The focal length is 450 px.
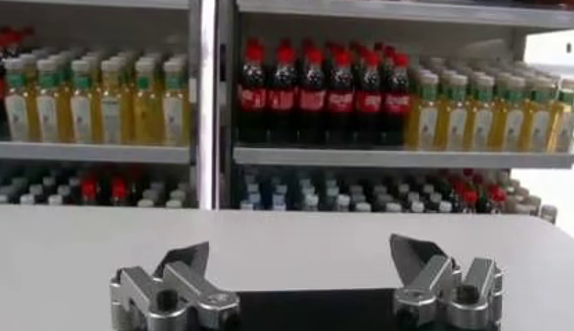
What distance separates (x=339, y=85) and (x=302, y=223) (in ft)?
1.994

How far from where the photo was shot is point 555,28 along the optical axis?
1154 millimetres

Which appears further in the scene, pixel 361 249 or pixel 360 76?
pixel 360 76

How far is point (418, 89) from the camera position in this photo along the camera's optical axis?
3.651 ft

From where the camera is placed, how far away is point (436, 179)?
1.361 meters

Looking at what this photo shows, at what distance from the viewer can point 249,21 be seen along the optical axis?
132.6 cm

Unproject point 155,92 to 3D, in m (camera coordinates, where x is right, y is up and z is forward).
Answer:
(-0.317, 0.177, 1.086)

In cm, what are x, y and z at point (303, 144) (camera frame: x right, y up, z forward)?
(4.1, 5.3, 113.4)

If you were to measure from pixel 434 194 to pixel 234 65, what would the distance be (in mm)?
645

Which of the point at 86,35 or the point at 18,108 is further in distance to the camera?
the point at 86,35

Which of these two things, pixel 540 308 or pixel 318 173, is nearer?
pixel 540 308

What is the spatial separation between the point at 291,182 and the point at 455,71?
54.7cm

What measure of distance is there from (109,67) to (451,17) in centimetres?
81.8

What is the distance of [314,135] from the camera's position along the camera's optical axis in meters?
1.130

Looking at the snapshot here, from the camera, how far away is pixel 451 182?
130.8 cm

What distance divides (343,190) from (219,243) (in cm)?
83.5

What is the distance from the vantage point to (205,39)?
0.927 m

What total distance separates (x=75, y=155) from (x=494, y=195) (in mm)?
1060

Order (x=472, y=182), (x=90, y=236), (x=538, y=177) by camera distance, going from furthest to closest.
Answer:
(x=538, y=177) → (x=472, y=182) → (x=90, y=236)

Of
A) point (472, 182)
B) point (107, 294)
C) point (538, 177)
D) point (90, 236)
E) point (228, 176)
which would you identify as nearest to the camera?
point (107, 294)

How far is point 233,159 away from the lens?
1.079 meters

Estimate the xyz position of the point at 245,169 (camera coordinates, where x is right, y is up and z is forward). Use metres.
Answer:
(-0.124, -0.011, 1.354)

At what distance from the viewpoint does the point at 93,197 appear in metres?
1.130
